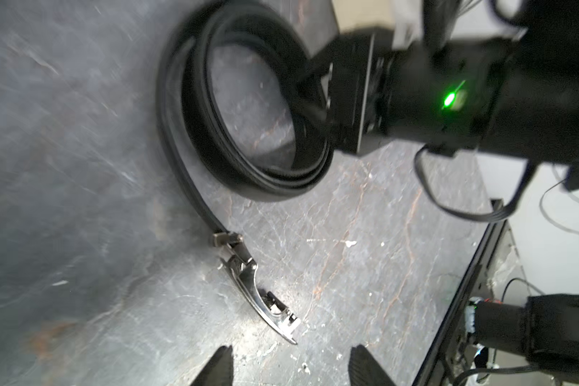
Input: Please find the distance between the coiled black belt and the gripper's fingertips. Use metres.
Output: roughly 0.197 m
